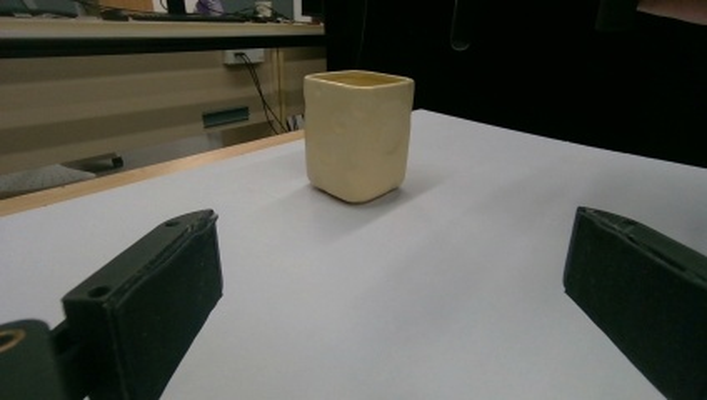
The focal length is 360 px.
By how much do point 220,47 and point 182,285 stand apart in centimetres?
121.6

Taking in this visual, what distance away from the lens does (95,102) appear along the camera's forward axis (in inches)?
46.81

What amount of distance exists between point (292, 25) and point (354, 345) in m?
1.339

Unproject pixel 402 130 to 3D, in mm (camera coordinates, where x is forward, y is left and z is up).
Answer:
(337, -47, 64)

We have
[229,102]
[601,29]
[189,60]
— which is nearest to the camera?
[601,29]

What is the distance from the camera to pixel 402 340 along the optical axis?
0.656 feet

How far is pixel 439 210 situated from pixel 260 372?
0.723 feet

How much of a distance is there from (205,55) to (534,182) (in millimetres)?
1344

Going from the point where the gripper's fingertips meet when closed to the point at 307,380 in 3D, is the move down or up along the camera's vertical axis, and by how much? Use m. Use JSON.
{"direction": "down", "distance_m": 0.082}

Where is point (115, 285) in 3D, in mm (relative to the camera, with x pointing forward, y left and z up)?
(61, 41, -15)

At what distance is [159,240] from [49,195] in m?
0.418

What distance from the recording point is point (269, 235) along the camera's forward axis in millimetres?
293

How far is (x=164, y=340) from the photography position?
72 millimetres

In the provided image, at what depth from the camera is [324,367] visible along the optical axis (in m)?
0.183

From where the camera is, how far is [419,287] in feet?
0.790

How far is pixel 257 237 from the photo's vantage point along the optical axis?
0.291m

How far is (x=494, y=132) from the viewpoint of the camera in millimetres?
594

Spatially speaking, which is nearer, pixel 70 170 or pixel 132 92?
pixel 132 92

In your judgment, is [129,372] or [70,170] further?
[70,170]

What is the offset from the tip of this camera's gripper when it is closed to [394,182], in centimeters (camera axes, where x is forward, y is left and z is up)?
(24.7, -3.1, 2.3)

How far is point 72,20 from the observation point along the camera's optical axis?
1106 mm

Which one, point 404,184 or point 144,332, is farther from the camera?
point 404,184

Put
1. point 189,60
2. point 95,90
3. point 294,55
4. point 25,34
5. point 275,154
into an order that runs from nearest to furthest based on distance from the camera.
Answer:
point 275,154, point 25,34, point 95,90, point 189,60, point 294,55

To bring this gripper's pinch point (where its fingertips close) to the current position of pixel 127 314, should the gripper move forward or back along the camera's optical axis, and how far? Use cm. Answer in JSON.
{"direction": "back", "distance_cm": 5.1}

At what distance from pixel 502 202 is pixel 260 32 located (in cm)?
112.0

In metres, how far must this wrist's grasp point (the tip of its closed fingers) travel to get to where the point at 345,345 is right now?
0.112

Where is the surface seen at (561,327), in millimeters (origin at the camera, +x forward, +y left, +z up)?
(212, -123, -76)
